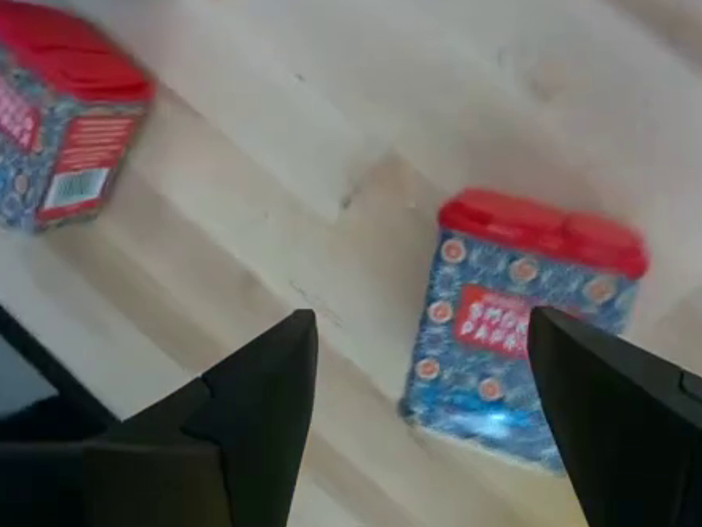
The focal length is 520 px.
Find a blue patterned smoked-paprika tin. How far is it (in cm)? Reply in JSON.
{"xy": [50, 93], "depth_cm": 20.6}
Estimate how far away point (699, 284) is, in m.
0.186
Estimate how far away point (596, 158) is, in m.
0.187
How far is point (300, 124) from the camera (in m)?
0.222
